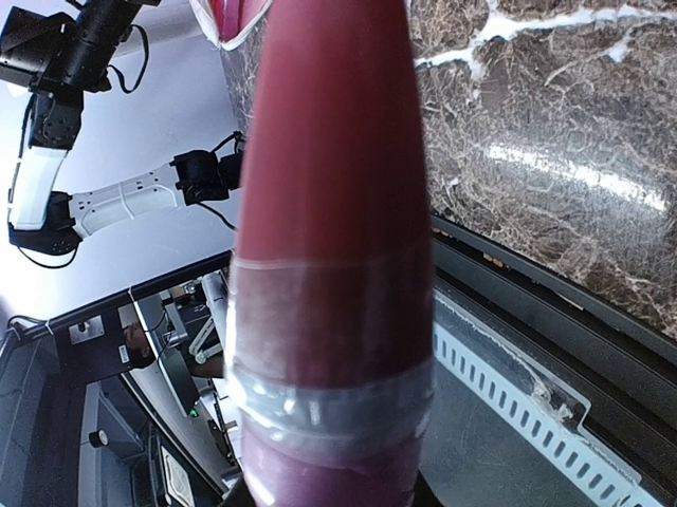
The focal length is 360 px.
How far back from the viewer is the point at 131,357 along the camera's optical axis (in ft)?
2.958

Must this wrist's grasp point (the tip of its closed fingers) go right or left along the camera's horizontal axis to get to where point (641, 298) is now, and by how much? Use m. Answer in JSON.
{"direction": "right", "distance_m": 0.126}

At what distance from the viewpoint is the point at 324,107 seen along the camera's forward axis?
61 mm

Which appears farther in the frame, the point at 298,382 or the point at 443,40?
the point at 443,40

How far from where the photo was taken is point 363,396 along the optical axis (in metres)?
0.062

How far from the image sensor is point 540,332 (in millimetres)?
171

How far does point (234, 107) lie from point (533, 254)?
26.68 inches

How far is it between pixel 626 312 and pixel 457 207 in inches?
4.50

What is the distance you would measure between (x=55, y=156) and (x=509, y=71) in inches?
17.47

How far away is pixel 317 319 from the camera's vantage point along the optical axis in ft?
0.201

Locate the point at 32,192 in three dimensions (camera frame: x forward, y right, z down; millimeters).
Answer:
(351, -378, -78)

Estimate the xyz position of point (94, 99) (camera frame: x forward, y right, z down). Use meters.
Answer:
(0.610, -0.496, -0.327)

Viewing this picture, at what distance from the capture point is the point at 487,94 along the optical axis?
15.2 centimetres

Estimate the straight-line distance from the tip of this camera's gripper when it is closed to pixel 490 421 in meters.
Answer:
0.201

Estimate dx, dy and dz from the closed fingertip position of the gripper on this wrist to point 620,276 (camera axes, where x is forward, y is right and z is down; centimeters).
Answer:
(2.3, 12.0, -4.3)

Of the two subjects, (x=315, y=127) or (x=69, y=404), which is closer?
(x=315, y=127)

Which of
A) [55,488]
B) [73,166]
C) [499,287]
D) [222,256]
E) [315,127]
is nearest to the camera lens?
[315,127]

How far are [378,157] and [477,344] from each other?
20.3 cm

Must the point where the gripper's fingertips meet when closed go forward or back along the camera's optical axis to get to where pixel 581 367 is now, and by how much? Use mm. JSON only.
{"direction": "forward", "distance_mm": 54}

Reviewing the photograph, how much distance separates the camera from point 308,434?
62 millimetres

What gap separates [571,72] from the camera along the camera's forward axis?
0.349 feet

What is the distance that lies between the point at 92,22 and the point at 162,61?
0.458m

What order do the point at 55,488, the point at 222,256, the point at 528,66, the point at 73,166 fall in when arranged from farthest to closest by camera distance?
the point at 55,488 > the point at 222,256 > the point at 73,166 > the point at 528,66

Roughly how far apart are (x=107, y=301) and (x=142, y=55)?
1.906 feet

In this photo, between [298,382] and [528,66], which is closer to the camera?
[298,382]

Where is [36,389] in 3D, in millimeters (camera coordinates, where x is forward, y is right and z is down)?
(2641, -2936, 1358)

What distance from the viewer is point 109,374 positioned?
33.13 inches
